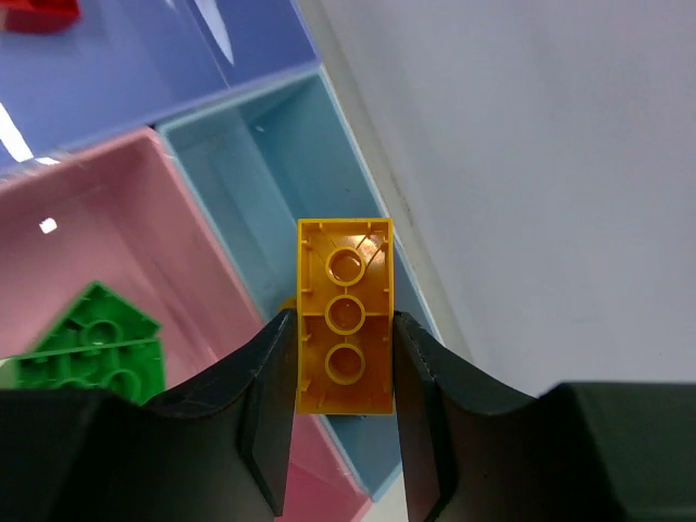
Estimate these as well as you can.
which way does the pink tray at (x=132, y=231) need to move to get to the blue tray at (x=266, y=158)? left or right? right
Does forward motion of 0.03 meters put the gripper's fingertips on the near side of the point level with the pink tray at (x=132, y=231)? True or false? true
